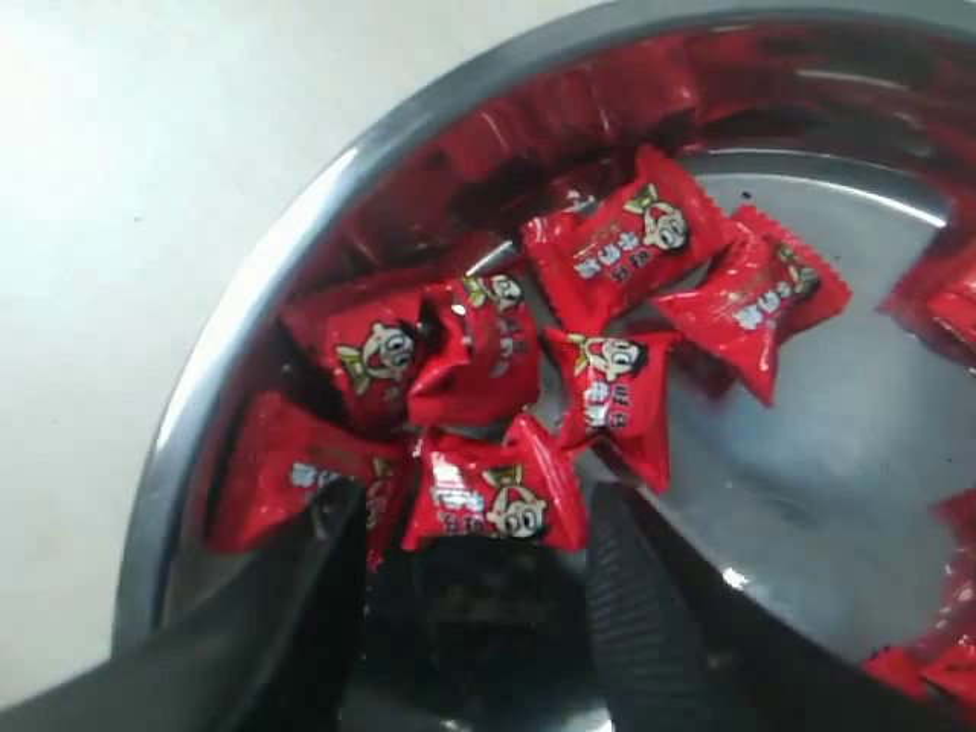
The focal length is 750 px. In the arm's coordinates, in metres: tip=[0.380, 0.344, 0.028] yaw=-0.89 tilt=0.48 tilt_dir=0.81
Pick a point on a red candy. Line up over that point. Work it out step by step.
Red candy: pixel (513, 488)
Going straight down, the gripper lands at: (489, 515)
Error right in the picture ≈ 0.004 m
Error up in the picture ≈ 0.005 m
Picture right, in the arm's axes = (cos(yaw), sin(yaw)) = (cos(-0.89), sin(-0.89)) = (0.629, -0.777)
Picture up, in the arm's axes = (-sin(yaw), cos(yaw)) = (0.777, 0.629)
Move = error right × picture right + error up × picture up = 0.004 × (0.629, -0.777) + 0.005 × (0.777, 0.629) = (0.006, 0.000) m
Target = tip + move = (0.380, 0.344) + (0.006, 0.000) = (0.386, 0.344) m
Length of the move = √(0.006² + 0.000²) = 0.006 m
Already lined up (within 0.02 m)? 0.006 < 0.02, so yes
